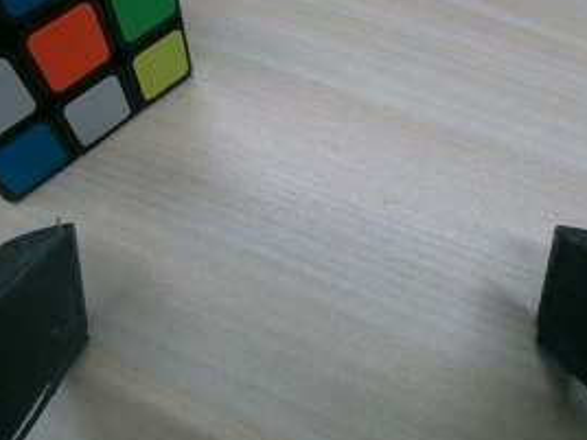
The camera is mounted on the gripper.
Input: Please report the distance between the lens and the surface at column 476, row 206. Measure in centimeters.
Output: 11
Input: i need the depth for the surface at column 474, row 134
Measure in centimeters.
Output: 12
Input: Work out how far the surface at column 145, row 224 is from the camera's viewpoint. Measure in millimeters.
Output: 106
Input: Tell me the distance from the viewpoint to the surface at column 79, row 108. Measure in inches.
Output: 4
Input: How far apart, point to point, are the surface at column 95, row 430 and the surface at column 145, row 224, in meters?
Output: 0.04
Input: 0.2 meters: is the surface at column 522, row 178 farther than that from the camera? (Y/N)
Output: N
